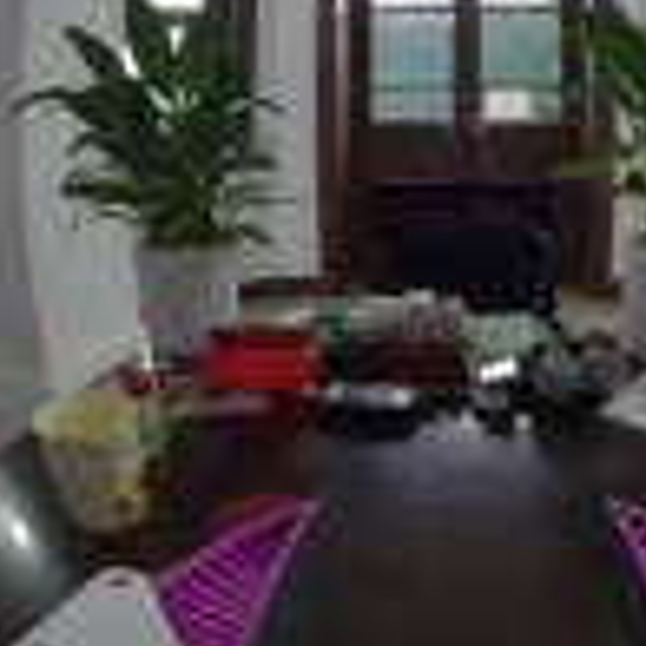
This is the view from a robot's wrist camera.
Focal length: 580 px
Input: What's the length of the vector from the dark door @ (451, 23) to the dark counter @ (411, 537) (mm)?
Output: 3636 mm
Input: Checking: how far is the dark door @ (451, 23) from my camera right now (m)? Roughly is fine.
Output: 3.30 m
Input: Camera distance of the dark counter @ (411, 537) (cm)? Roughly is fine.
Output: 42 cm
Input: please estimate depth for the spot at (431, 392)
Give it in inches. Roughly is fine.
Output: 25 in
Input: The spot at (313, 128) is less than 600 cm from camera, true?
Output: yes
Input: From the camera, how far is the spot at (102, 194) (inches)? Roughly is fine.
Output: 29 in
